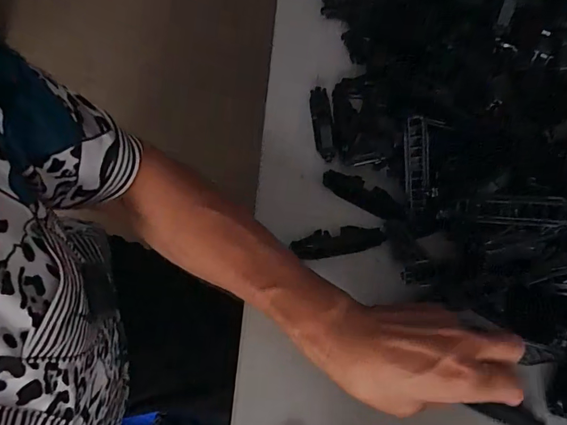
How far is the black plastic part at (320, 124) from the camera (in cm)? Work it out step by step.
Edge pixels: (317, 86), (328, 162)
Real span ≈ 7.4 cm
Span in the image = √((328 - 317)² + (162 - 86)²) = 77 px
Focal length ≈ 410 px
Distance from the camera = focal length × real span / span in the image = 410 × 7.4 / 77 = 39.4 cm
